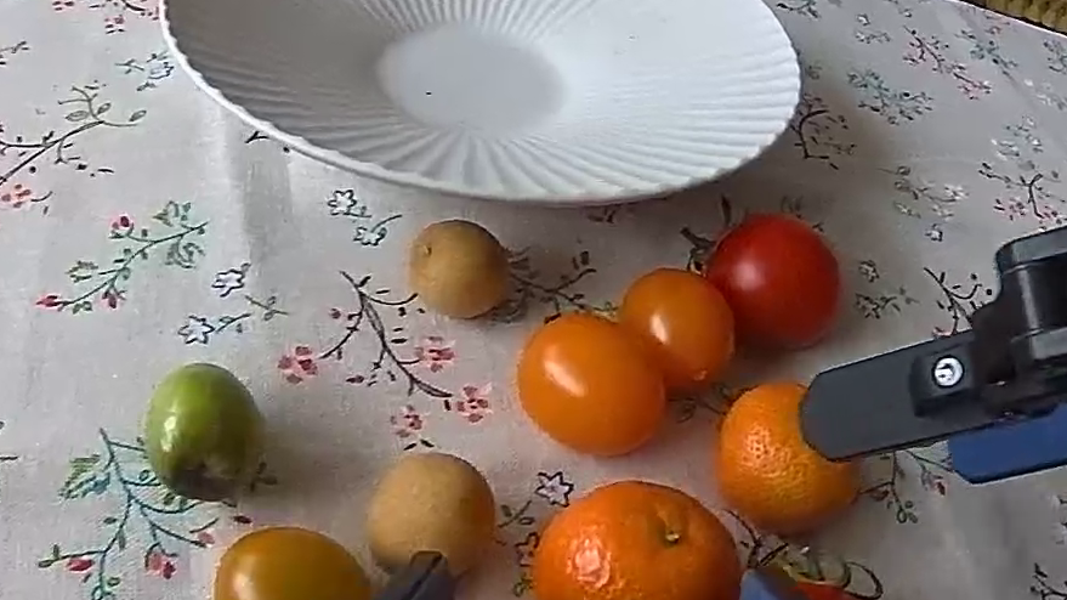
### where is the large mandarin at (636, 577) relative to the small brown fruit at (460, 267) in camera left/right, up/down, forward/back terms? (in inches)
right 1.6 inches, then down 2.5 inches, then back 2.3 inches

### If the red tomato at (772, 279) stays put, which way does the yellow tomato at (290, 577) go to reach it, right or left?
right

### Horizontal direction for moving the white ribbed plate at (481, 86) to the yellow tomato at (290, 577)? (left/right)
left

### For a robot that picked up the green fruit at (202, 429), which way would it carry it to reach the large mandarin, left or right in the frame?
right

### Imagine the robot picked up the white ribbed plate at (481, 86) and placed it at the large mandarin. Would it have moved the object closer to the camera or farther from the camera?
closer

